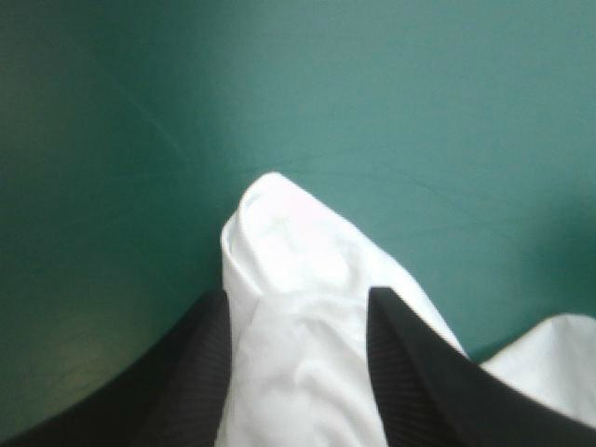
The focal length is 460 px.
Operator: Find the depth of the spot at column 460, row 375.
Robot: 0.077 metres, roughly.
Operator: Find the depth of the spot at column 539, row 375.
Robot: 0.199 metres, roughly.
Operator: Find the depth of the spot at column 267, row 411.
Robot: 0.182 metres, roughly.
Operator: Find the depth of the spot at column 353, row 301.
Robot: 0.185 metres, roughly.
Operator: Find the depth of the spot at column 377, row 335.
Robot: 0.104 metres, roughly.
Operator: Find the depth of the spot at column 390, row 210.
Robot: 0.209 metres, roughly.
